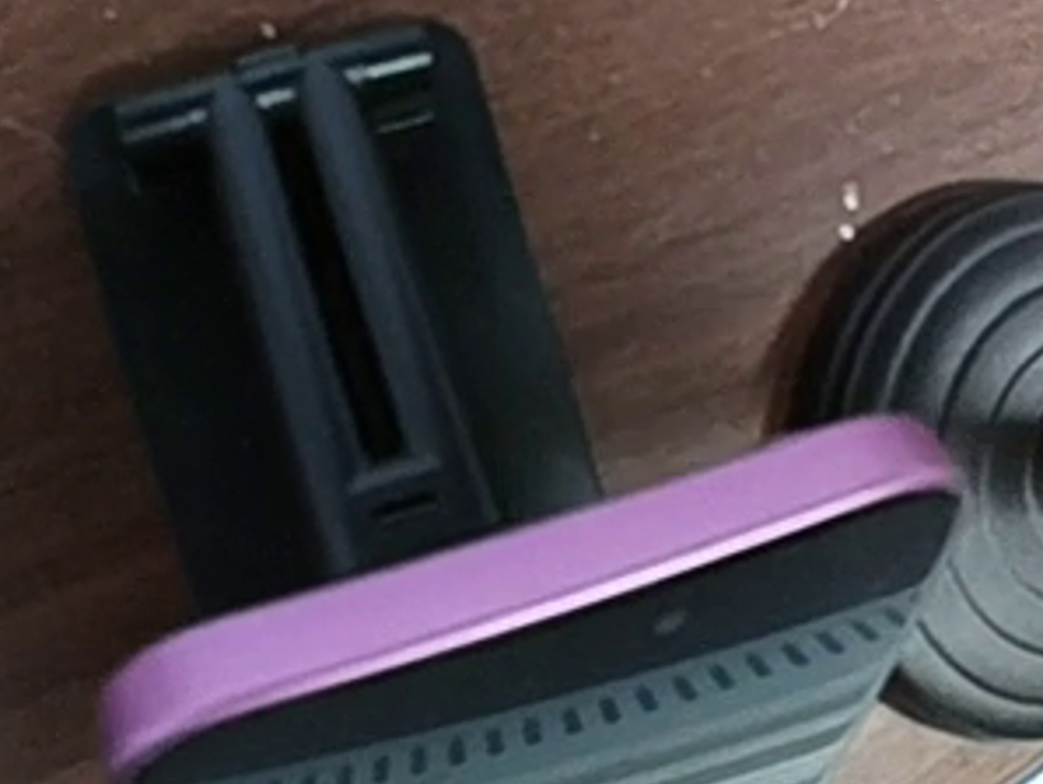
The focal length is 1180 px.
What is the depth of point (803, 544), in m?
0.083
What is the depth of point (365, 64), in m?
0.171
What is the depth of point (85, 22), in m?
0.187
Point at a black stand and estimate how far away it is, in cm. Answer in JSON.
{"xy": [334, 334], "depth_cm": 15.9}
